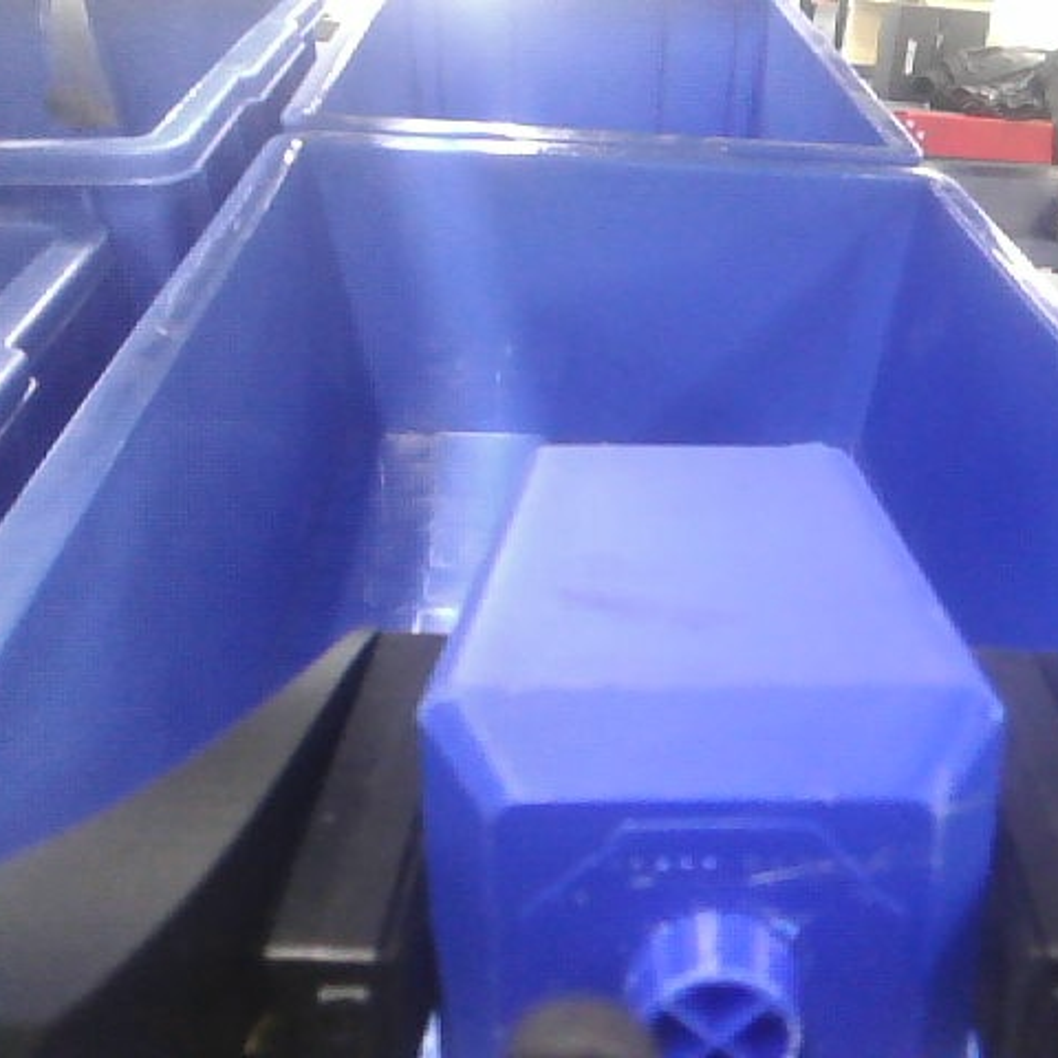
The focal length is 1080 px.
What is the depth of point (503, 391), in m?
0.61
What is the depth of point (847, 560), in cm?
10.1
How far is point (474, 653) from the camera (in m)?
0.09
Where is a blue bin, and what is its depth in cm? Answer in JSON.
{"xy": [721, 78], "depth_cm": 91.2}
